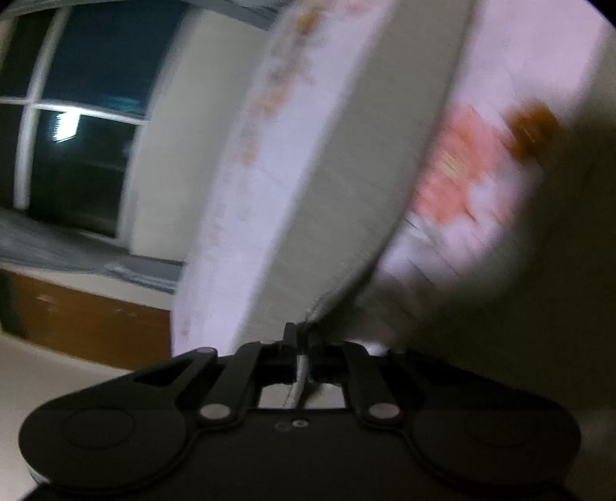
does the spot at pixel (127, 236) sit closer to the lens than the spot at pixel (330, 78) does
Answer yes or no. no
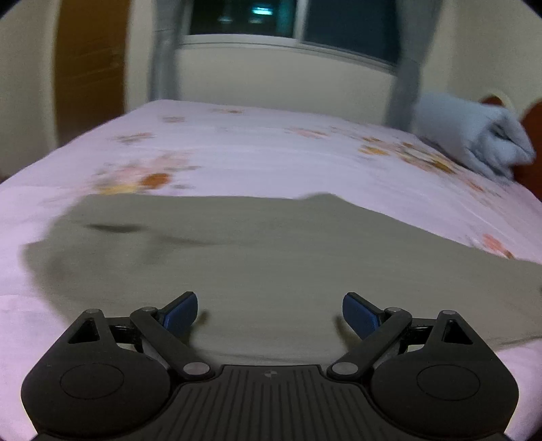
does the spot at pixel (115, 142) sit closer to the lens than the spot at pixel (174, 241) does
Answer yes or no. no
